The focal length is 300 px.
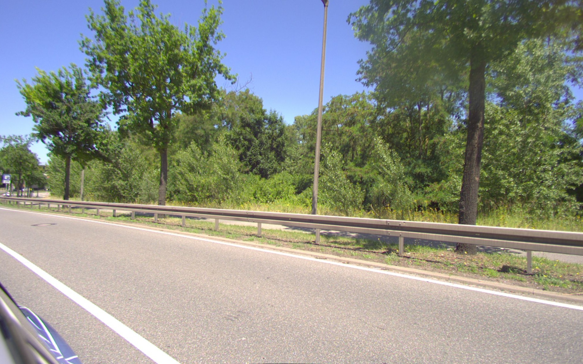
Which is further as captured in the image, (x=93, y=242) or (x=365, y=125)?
(x=365, y=125)

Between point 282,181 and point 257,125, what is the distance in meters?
7.67

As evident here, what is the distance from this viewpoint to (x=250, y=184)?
25823mm

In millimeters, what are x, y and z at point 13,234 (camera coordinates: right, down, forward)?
(-8988, 1711, 9964)

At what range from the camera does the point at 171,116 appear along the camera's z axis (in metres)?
13.8

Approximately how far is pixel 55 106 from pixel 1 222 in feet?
33.0

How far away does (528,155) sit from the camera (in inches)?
441

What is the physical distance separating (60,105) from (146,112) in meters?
11.8

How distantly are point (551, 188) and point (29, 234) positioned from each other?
1813 cm

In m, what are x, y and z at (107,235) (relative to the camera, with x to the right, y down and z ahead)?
(-5.68, 1.68, 9.61)

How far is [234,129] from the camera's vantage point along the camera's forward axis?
34011 mm

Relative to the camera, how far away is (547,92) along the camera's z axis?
9.93m

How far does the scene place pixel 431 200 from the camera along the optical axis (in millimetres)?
16031

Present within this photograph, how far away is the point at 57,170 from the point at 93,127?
22439 mm

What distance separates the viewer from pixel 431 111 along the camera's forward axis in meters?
24.1

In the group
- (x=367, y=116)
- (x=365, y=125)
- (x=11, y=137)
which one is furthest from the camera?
(x=11, y=137)

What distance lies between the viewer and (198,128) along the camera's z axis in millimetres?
29944

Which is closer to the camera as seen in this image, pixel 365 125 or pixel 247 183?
pixel 365 125

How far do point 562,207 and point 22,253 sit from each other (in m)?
16.4

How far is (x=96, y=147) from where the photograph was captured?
23991 millimetres

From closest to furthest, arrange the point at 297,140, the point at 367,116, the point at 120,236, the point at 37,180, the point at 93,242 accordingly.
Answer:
1. the point at 93,242
2. the point at 120,236
3. the point at 367,116
4. the point at 297,140
5. the point at 37,180

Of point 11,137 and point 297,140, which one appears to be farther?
point 297,140

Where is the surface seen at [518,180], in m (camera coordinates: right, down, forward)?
(8.32, -0.03, 10.90)
